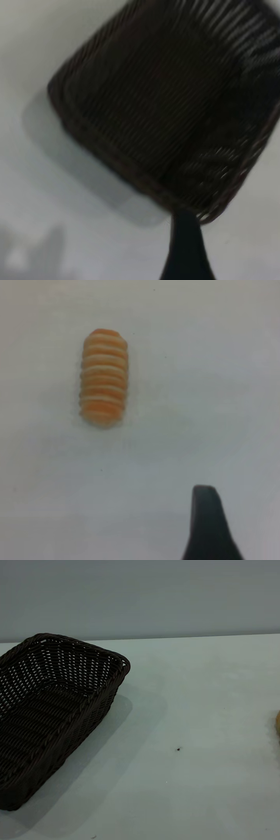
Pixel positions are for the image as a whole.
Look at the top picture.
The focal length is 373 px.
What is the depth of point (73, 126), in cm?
31.8
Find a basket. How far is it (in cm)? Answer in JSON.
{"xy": [170, 103], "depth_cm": 45.5}
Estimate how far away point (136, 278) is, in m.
0.40
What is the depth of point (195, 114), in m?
0.46
